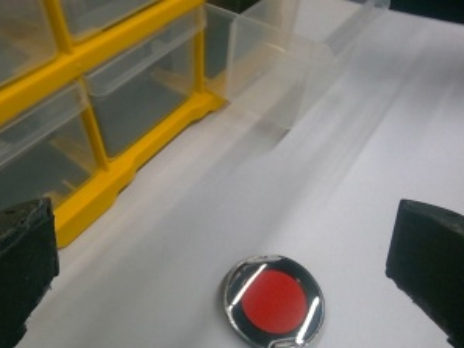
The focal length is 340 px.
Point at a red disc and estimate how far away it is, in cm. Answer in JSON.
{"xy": [274, 300], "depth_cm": 21.5}
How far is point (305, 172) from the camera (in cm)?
29.1
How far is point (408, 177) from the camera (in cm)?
28.5
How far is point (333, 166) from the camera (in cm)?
29.6
